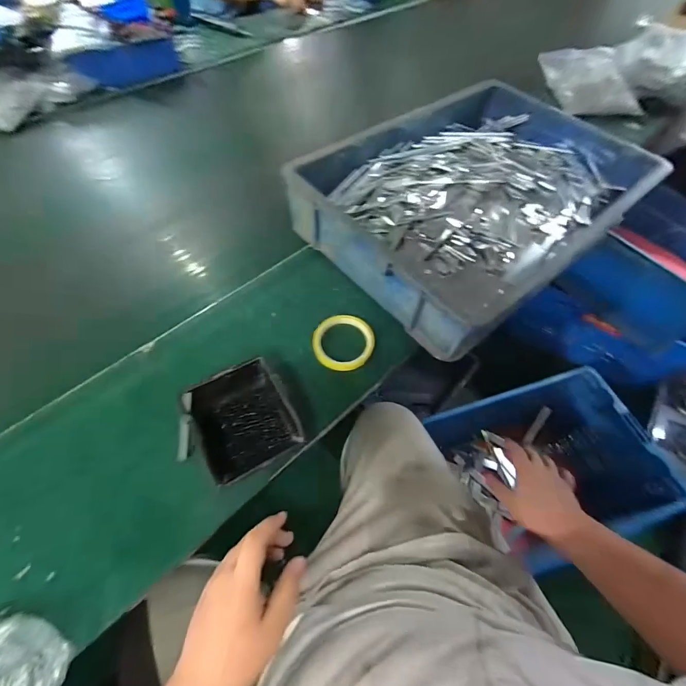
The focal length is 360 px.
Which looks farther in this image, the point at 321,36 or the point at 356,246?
the point at 321,36

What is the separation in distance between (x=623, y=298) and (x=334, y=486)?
3.630 ft

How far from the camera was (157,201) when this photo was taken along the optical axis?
3.845 ft

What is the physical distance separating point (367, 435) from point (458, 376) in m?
0.607

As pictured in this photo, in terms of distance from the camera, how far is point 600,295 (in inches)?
48.22

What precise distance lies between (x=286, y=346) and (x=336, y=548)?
12.50 inches

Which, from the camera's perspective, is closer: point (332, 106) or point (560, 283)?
point (560, 283)

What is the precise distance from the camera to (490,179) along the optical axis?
66.3cm

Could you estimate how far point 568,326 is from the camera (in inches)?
55.58

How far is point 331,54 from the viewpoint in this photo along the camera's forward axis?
1450 millimetres

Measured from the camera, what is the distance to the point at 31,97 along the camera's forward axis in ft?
3.001

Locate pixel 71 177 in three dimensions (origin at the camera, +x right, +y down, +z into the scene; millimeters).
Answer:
(-755, -460, 995)

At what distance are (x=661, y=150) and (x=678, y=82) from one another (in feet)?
0.711

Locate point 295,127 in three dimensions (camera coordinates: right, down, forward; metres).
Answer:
(-0.187, -0.855, 1.421)

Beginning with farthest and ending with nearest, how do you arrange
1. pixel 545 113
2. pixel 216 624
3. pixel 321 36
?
pixel 321 36
pixel 545 113
pixel 216 624

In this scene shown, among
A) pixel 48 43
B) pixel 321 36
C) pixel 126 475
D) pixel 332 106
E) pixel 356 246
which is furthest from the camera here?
pixel 332 106

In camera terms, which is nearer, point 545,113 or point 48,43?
point 545,113

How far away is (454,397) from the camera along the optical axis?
1.249 m

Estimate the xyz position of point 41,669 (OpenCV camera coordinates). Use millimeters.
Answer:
(-287, 311, 341)

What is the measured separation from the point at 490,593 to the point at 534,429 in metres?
0.946

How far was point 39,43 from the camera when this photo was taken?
924mm

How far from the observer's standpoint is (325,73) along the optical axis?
1.474 m

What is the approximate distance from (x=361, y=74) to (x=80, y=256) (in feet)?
4.529
